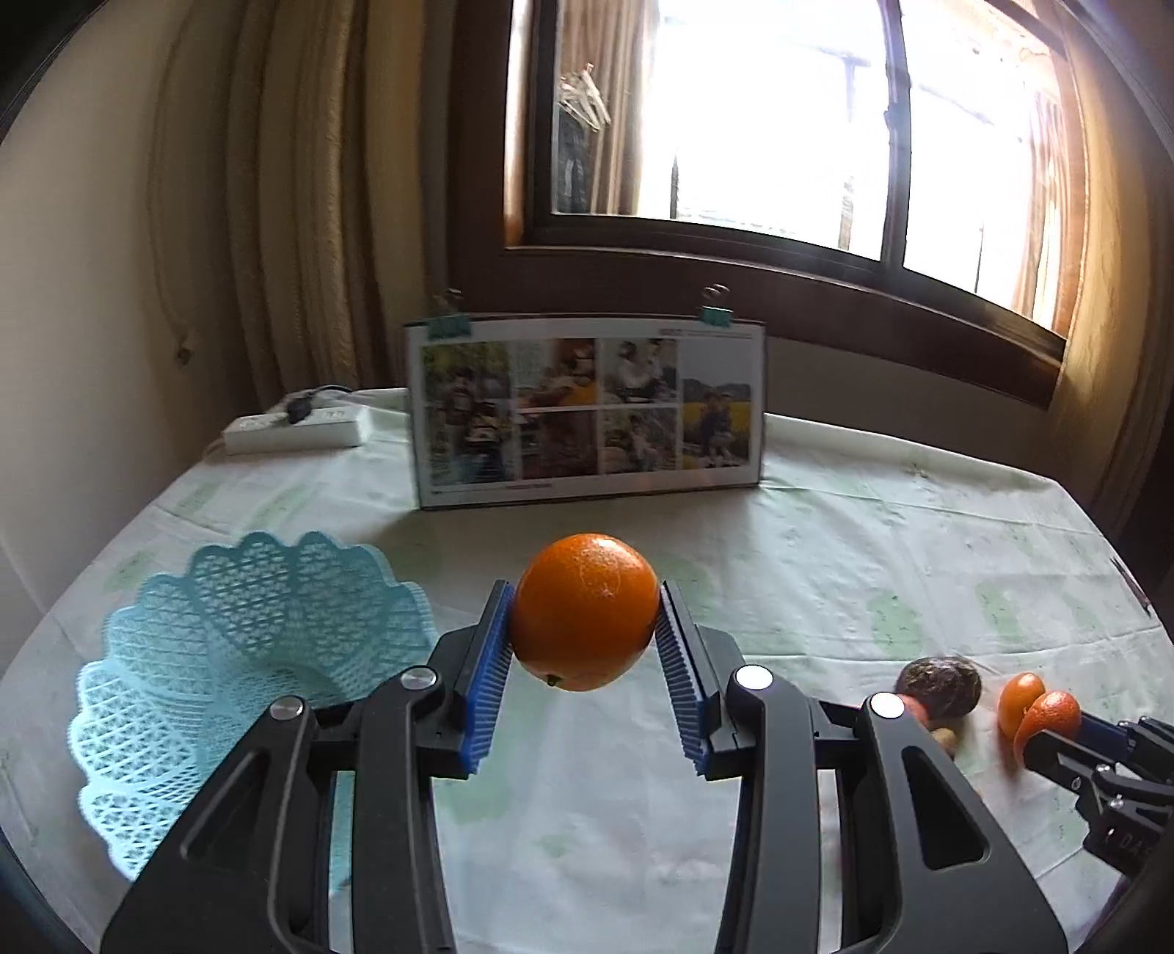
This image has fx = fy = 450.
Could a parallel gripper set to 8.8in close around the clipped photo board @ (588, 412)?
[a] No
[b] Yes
b
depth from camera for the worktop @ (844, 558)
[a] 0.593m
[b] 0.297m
b
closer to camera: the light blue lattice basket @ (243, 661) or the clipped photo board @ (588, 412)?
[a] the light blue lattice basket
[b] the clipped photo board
a
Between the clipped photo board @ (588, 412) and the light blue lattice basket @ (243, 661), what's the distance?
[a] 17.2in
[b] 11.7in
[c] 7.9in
b
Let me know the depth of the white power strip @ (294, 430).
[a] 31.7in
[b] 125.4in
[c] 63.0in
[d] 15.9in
d
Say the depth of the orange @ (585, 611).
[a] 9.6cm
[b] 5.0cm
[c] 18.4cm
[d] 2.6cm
a
